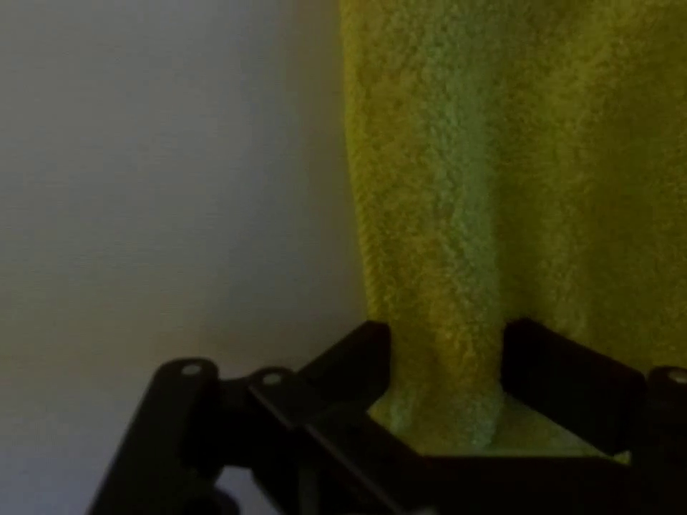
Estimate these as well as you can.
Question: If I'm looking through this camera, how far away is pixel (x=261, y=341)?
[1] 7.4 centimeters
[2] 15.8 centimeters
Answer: [2] 15.8 centimeters

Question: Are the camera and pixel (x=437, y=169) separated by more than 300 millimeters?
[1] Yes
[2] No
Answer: [2] No

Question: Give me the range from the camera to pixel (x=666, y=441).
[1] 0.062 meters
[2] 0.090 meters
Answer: [2] 0.090 meters

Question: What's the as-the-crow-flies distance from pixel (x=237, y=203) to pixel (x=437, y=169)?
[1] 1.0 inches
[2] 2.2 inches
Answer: [2] 2.2 inches

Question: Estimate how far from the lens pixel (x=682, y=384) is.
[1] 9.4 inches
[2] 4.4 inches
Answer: [2] 4.4 inches

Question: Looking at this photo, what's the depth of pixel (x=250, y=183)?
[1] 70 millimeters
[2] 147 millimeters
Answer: [2] 147 millimeters

